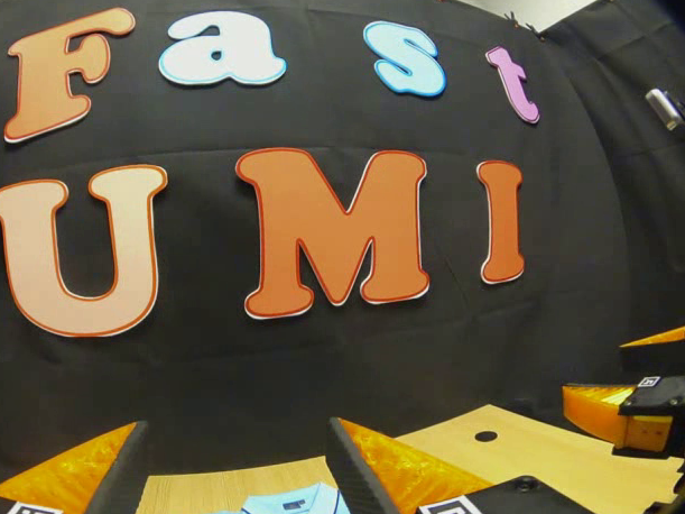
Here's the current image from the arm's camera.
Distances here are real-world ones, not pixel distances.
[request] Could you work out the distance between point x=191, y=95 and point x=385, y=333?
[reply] That's roughly 63.5 cm.
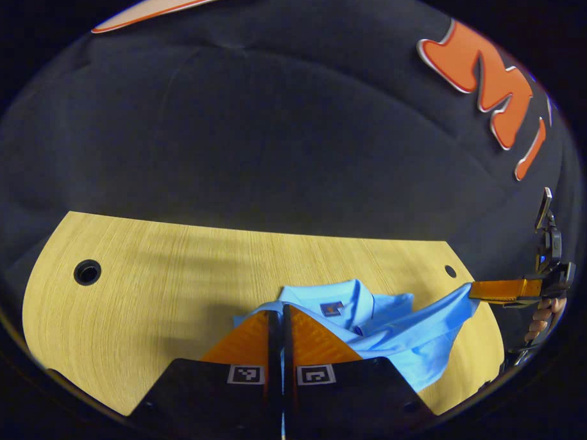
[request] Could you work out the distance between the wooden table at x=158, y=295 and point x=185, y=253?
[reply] That's roughly 9.5 cm.
